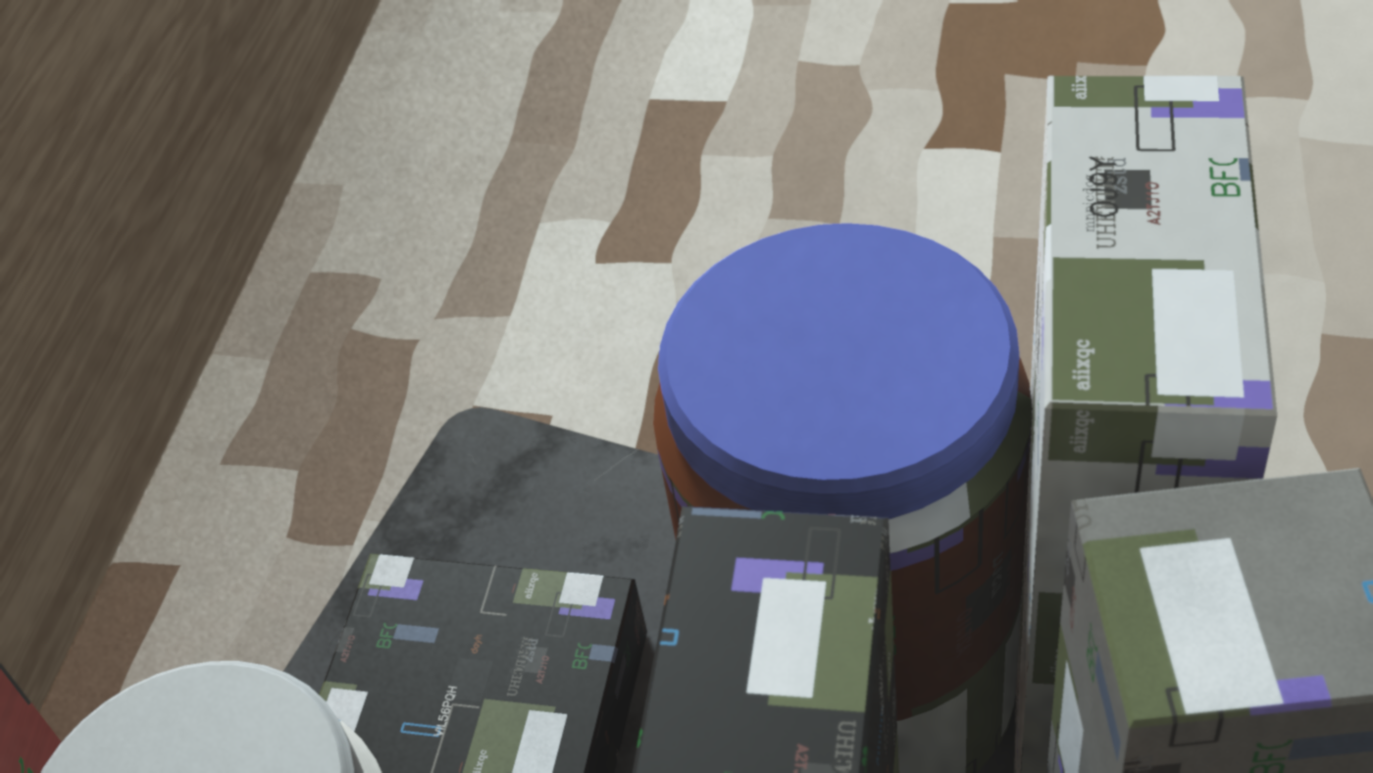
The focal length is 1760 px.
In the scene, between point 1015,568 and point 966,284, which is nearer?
point 966,284

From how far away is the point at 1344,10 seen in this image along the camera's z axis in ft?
2.103

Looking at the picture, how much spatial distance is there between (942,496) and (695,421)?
0.174 feet

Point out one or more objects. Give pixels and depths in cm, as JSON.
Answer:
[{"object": "jar", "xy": [871, 429], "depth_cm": 35.8}]

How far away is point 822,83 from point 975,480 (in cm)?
31.0

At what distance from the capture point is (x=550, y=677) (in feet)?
1.511

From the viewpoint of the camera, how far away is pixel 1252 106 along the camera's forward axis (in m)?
0.613

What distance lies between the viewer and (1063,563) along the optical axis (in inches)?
12.71

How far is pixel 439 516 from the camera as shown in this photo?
0.535 metres

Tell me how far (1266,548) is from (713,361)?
0.140 m

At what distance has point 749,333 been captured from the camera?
0.378 metres

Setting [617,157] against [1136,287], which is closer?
[1136,287]

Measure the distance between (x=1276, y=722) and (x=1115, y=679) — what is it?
23 millimetres

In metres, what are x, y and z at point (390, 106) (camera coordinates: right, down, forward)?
(-0.112, -0.106, 0.666)

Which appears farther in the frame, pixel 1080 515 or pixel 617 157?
pixel 617 157

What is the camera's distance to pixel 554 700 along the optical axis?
45.6cm

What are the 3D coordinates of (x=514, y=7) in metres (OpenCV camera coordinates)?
(-0.068, -0.151, 0.698)

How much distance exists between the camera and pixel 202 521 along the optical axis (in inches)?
21.44
